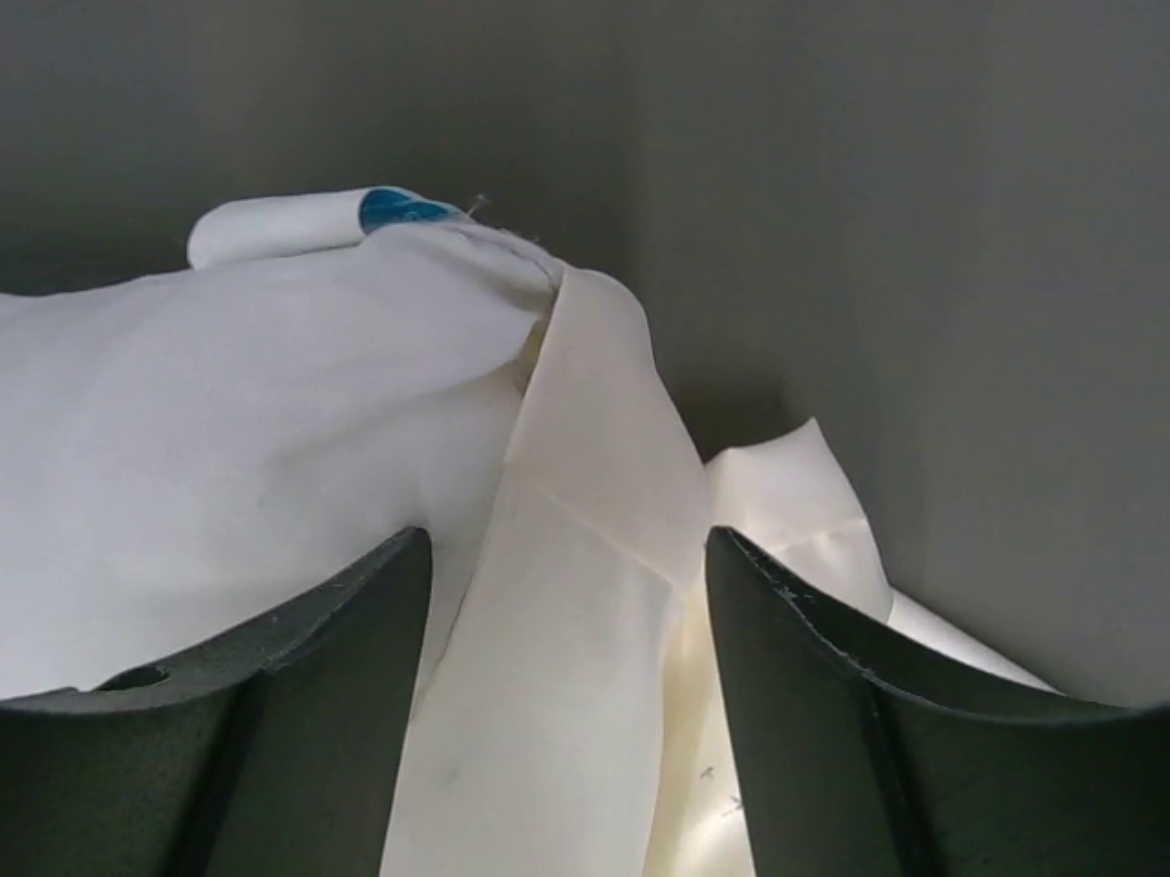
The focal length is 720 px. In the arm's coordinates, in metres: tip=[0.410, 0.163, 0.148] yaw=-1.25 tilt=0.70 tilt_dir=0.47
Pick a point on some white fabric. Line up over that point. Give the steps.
White fabric: pixel (781, 492)
Going straight down, the gripper lands at: (577, 518)
Error right in the image ≈ 0.055 m
Error up in the image ≈ -0.008 m, after correcting for the viewing angle (in raw pixels, the point is above the landing spot)
Image right, in the arm's axes = (cos(yaw), sin(yaw)) = (cos(-1.25), sin(-1.25)) = (0.315, -0.949)
Image up, in the arm's axes = (-sin(yaw), cos(yaw)) = (0.949, 0.315)
Move = error right × image right + error up × image up = 0.055 × (0.315, -0.949) + (-0.008) × (0.949, 0.315) = (0.010, -0.055) m
New position = tip + move = (0.410, 0.163) + (0.010, -0.055) = (0.420, 0.108) m
Distance to move = √(0.010² + (-0.055)²) = 0.056 m
Lined up to begin with (within 0.02 m)? 0.056 ≥ 0.02, so no
